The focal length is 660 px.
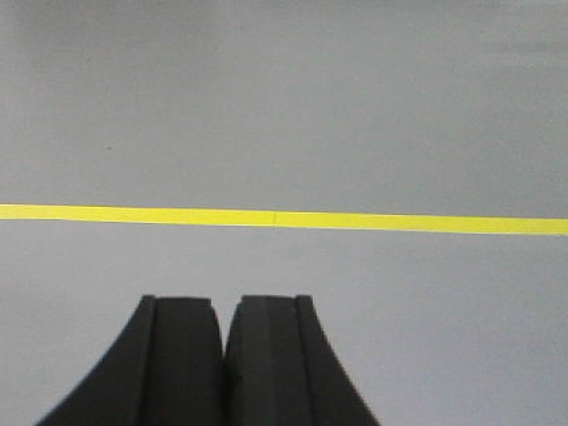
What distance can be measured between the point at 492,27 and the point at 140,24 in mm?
1210

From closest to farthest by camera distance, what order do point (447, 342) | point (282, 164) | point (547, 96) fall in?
point (447, 342) < point (282, 164) < point (547, 96)

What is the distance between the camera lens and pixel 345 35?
222.0 centimetres

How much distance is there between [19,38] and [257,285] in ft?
4.935

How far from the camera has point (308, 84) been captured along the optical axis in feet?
6.444

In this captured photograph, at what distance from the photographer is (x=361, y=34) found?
2227 millimetres

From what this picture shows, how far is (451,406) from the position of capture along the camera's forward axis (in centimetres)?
112.3

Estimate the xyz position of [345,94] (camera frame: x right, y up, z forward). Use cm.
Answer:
(17.7, 34.5, 191.8)

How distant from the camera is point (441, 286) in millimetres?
1329

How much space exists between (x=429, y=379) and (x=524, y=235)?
445mm

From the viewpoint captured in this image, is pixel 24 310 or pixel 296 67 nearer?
pixel 24 310

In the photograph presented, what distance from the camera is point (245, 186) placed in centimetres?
157.9

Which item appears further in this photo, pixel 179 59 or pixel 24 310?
pixel 179 59

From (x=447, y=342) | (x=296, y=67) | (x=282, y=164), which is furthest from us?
(x=296, y=67)

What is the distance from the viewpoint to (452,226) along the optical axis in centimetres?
146.8

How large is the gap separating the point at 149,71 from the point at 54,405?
47.95 inches

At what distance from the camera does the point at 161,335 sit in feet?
0.370

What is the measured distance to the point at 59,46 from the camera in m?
2.209

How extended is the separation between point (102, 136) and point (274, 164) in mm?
490

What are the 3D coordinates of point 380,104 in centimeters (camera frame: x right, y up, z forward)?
(26.8, 30.4, 186.7)

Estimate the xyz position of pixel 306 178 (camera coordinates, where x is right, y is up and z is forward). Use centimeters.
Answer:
(5.4, 8.4, 160.2)

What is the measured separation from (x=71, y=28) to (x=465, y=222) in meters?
1.591

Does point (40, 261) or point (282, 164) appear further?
point (282, 164)
